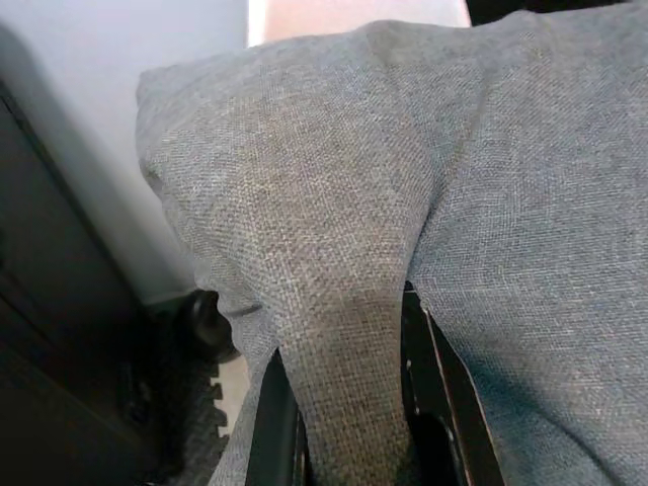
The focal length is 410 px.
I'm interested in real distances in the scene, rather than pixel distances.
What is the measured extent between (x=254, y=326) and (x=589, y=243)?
0.08 metres

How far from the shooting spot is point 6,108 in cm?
53.5

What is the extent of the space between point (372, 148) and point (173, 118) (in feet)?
0.20

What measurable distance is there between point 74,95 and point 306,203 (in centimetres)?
60.1

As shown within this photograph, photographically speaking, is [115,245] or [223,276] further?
[115,245]

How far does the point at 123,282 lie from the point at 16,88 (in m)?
0.39

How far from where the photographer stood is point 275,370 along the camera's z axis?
72mm

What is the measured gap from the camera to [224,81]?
0.12 m

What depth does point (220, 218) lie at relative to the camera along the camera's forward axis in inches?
3.34

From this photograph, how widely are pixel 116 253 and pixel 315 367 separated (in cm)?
85.0

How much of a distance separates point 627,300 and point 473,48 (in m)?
0.09

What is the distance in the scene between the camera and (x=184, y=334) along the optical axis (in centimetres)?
84.8

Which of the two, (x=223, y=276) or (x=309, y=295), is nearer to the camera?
(x=309, y=295)

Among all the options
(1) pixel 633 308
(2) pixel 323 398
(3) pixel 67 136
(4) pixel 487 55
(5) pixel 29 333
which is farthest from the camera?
(3) pixel 67 136

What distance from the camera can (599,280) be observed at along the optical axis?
94 millimetres

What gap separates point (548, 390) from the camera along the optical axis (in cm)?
8.8

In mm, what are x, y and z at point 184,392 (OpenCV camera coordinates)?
(-286, 301, 823)

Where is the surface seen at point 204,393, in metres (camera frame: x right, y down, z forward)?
(-0.248, 0.303, 0.824)

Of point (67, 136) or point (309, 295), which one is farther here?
point (67, 136)

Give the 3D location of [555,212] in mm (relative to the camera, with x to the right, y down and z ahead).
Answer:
(56, -7, 101)

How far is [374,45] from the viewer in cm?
12.8

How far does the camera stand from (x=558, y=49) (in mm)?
130

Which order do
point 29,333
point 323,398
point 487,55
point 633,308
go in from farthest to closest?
point 29,333
point 487,55
point 633,308
point 323,398
